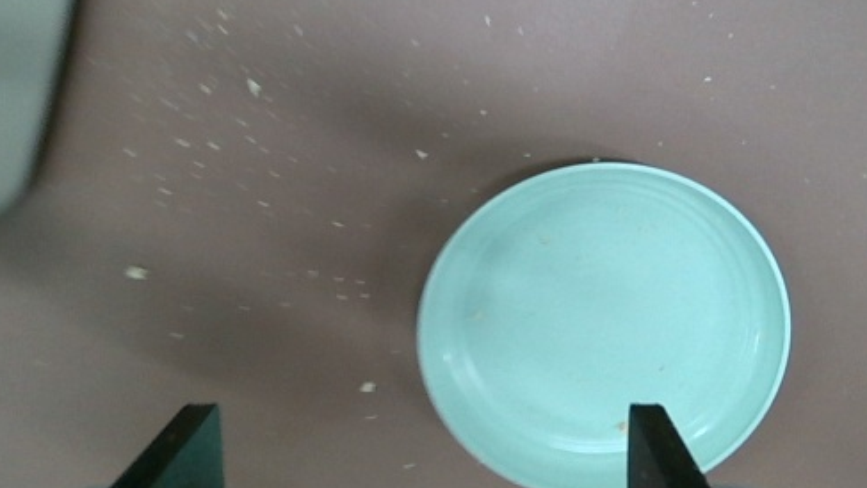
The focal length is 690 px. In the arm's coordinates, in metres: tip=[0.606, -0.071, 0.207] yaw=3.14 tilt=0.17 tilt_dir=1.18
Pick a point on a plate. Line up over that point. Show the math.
Plate: pixel (604, 287)
Where the gripper would land: (477, 172)
Error right in the image ≈ 0.069 m
Error up in the image ≈ -0.064 m
Image right, in the arm's axes = (cos(yaw), sin(yaw)) = (cos(3.14), sin(3.14)) = (-1.000, 0.002)
Image up, in the arm's axes = (-sin(yaw), cos(yaw)) = (-0.002, -1.000)
Move = error right * image right + error up * image up = 0.069 * (-1.000, 0.002) + (-0.064) * (-0.002, -1.000) = (-0.069, 0.064) m
Target = tip + move = (0.606, -0.071) + (-0.069, 0.064) = (0.537, -0.007) m
Length of the move = sqrt((-0.069)^2 + 0.064^2) = 0.094 m
Lined up already (within 0.02 m)? 0.094 >= 0.02, so no
